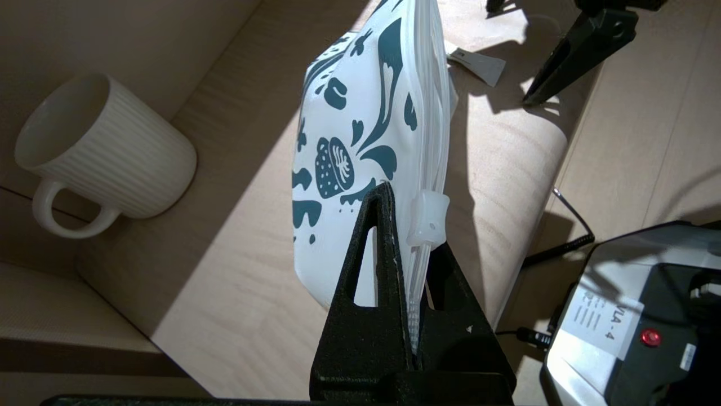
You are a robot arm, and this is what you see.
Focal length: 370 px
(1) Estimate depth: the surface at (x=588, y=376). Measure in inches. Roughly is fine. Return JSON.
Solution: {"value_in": 23}
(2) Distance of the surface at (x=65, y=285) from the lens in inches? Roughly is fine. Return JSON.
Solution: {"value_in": 12}
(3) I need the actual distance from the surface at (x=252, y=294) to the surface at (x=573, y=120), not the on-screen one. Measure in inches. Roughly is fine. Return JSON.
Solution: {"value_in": 10}
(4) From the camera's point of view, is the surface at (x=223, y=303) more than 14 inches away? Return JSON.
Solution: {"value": false}
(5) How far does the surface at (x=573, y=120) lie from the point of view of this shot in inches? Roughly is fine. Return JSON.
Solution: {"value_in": 10}
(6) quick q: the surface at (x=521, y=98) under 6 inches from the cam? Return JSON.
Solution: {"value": false}
